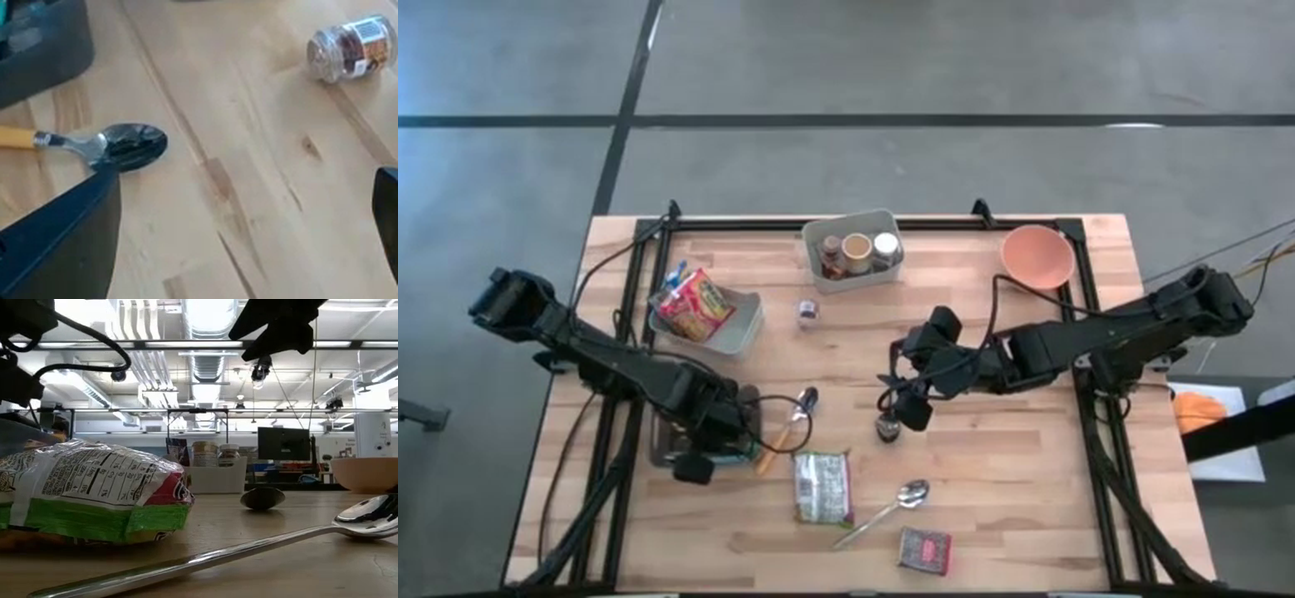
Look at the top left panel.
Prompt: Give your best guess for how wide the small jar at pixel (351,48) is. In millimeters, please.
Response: approximately 40 mm

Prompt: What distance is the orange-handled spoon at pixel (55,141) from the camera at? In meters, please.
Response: approximately 0.350 m

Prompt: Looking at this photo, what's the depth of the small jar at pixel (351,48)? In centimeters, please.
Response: approximately 35.1 cm

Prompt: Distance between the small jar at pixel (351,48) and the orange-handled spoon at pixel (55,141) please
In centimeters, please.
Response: approximately 21.9 cm

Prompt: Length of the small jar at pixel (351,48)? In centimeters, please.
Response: approximately 6.3 cm

